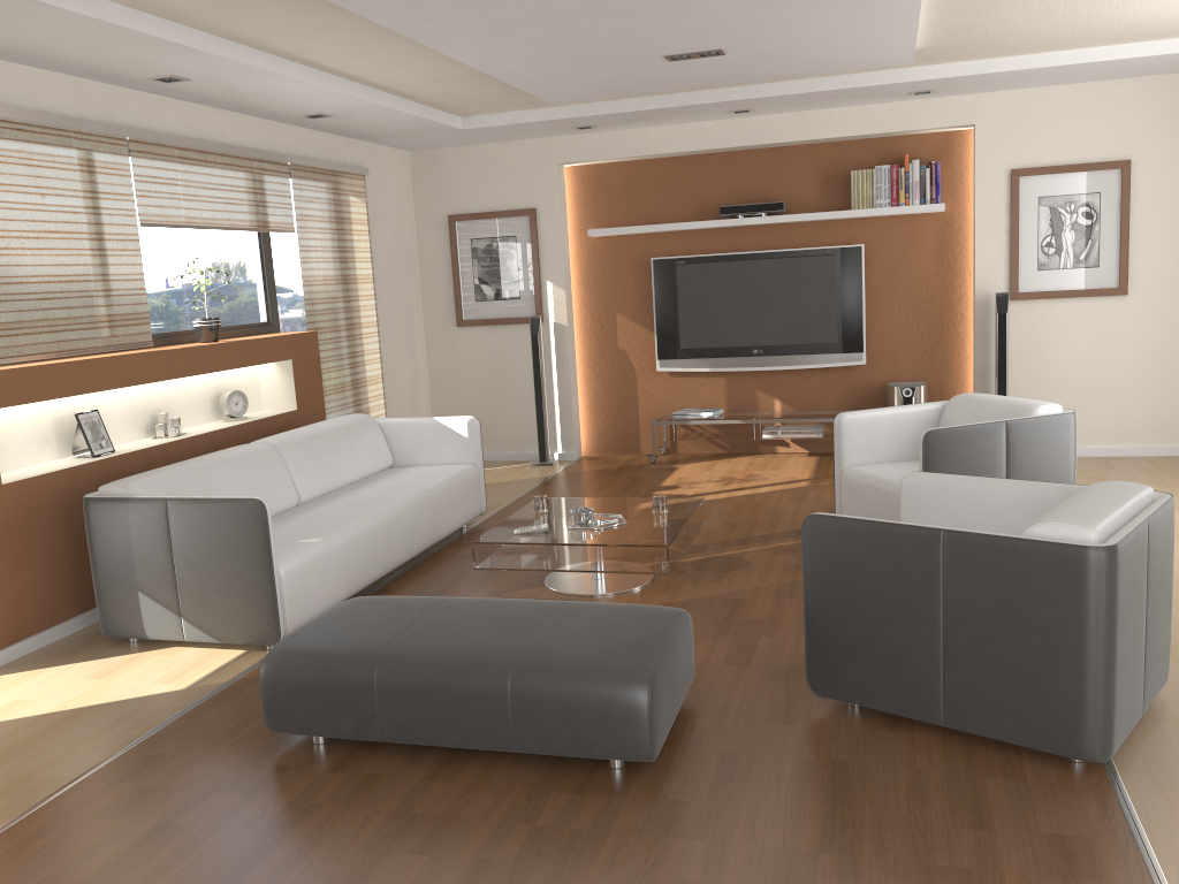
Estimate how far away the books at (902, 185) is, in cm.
730.4
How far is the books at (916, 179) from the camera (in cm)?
727.7
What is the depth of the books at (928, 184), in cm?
726.4
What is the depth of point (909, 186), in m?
7.283
